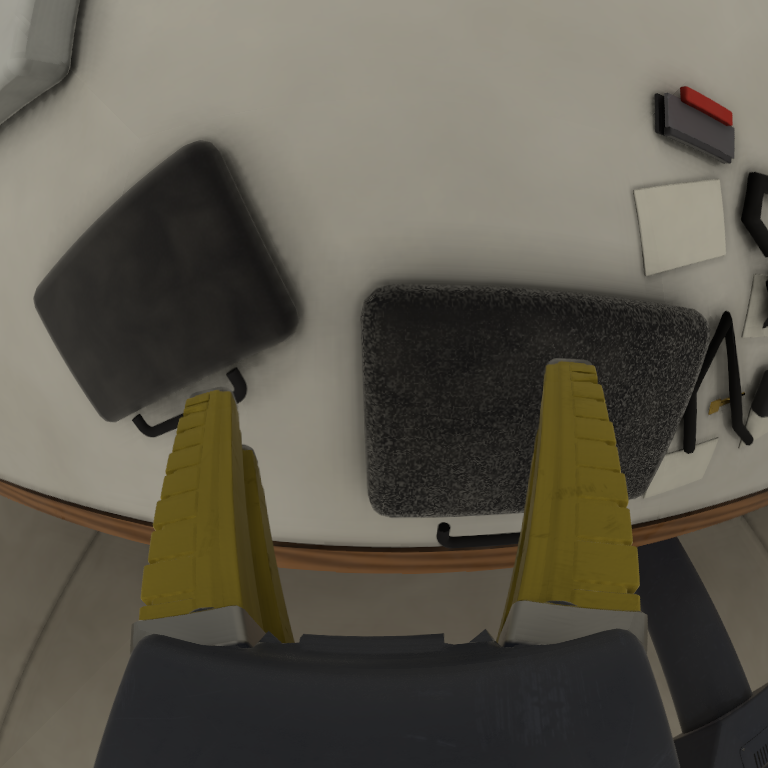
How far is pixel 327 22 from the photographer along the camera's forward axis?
0.508 ft

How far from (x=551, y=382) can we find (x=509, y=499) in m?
0.21

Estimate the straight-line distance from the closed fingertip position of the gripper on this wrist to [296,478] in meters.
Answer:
0.23

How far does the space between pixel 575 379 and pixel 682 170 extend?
0.848 ft

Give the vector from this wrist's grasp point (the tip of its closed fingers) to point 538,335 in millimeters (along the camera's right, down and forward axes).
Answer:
(97, -45, 72)

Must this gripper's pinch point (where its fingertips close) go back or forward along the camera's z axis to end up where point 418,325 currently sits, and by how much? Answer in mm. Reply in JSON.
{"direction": "forward", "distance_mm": 72}

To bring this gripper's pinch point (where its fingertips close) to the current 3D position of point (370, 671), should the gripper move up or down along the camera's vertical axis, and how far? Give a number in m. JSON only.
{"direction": "down", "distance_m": 0.028}

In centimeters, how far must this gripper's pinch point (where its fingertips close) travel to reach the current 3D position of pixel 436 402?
10.4

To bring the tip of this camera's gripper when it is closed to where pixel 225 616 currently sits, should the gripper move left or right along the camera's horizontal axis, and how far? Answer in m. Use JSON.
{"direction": "left", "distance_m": 0.031}

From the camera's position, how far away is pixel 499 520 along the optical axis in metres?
0.37

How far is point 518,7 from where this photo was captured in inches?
5.55

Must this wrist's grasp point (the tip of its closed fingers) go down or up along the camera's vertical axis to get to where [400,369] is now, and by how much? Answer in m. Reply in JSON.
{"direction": "up", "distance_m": 0.023}

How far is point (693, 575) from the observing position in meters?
0.47

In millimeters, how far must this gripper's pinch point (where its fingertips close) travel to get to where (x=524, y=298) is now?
133

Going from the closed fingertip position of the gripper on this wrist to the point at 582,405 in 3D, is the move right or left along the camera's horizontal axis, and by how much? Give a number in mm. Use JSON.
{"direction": "right", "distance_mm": 58}

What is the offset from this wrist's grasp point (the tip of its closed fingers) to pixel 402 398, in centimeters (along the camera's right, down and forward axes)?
(1.0, -0.4, 9.7)

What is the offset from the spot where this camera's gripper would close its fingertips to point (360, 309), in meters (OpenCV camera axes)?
(-0.019, -0.068, 0.113)

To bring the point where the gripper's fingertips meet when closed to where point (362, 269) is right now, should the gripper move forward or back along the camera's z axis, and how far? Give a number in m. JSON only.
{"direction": "forward", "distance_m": 0.099}

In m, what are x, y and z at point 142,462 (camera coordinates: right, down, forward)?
(-0.277, 0.090, 0.346)

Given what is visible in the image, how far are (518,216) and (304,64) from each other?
18.3cm
